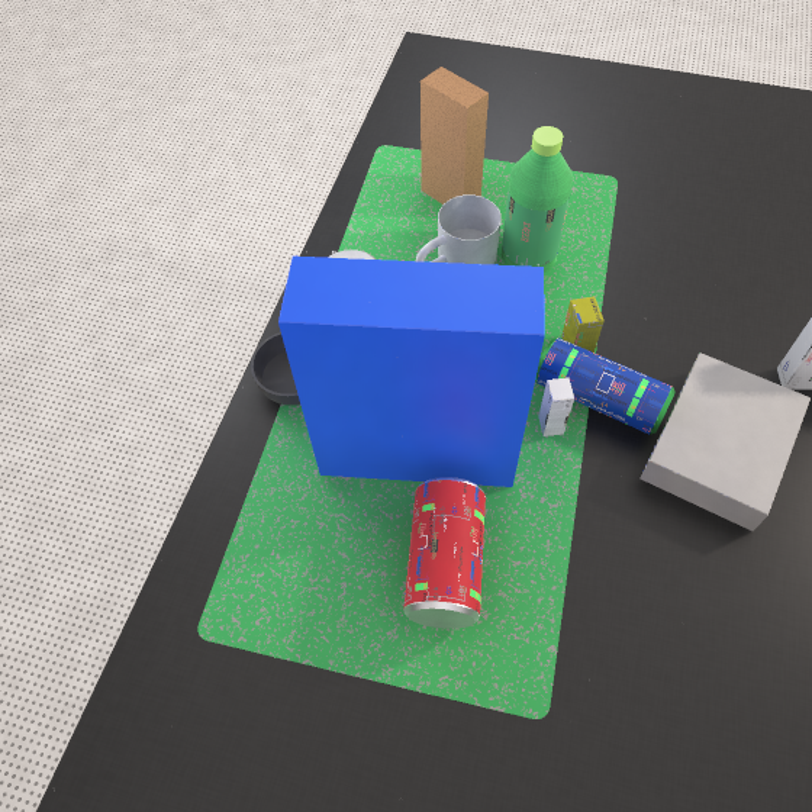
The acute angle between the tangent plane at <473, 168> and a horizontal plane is 90°.
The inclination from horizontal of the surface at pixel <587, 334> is 90°.
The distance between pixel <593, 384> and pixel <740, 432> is 14.6 centimeters.
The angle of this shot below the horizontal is 58°.
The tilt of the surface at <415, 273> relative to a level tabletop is 0°.
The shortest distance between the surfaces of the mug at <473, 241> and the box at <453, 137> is 2.3 centimeters.
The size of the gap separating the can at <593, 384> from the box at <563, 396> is 1.2 centimeters.
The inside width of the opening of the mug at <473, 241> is 7.0 centimeters.
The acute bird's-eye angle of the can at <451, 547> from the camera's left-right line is 84°.
